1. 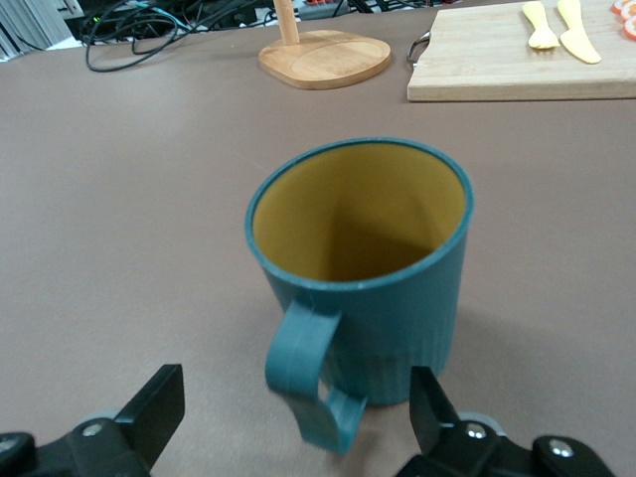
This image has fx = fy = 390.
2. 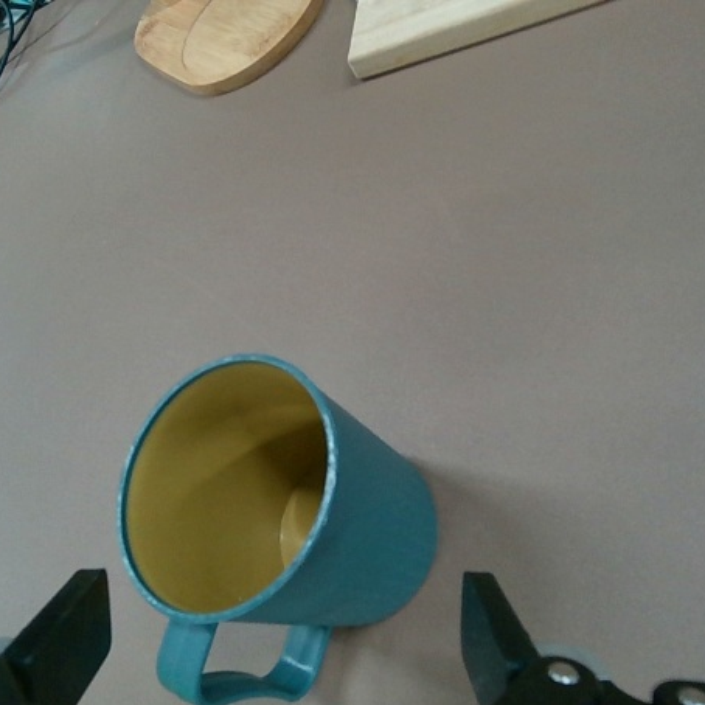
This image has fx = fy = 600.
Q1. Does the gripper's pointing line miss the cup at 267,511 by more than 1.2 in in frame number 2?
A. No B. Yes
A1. A. No

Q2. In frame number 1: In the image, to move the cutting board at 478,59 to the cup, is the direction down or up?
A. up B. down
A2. B. down

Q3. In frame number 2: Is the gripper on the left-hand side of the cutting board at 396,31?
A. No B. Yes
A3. B. Yes

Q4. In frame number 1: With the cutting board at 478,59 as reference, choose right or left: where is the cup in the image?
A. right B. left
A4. B. left

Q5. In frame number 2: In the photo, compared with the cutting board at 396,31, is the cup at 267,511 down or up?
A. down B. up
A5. A. down

